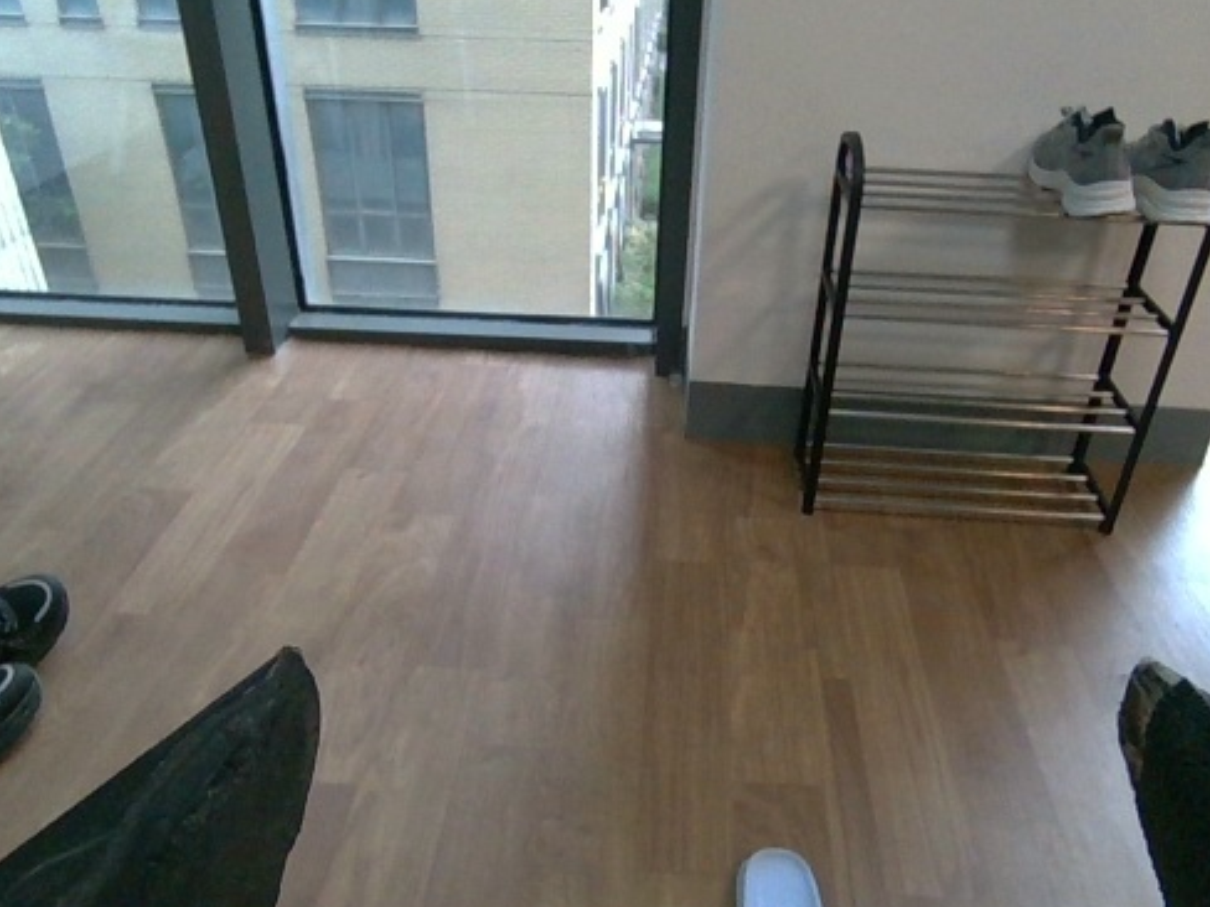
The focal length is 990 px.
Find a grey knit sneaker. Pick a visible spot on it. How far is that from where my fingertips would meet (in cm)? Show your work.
Where the fingertips would meet: pixel (708, 685), depth ≈ 10.2 cm
Grey knit sneaker: pixel (1077, 159), depth ≈ 115.5 cm
Ahead = object depth - fingertip depth = 115.5 - 10.2 = 105.3 cm
Right of the fingertips ≈ 52.7 cm
Down from the fingertips ≈ -39.5 cm
Total distance = sqrt(ahead^2 + right^2 + down^2) = sqrt(105.3^2 + 52.7^2 + (-39.5)^2) = 124.2 cm
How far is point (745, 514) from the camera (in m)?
1.335
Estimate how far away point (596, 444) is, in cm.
148.3
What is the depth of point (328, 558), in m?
1.240
